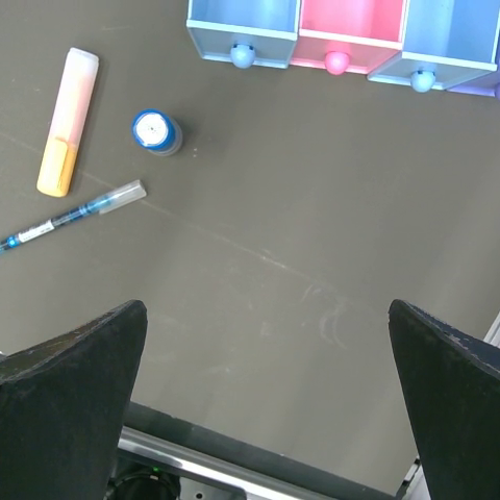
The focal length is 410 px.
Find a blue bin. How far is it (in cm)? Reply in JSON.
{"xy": [246, 33], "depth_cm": 26.6}
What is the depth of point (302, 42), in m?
0.28
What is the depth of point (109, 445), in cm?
11.6
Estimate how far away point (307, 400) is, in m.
0.41
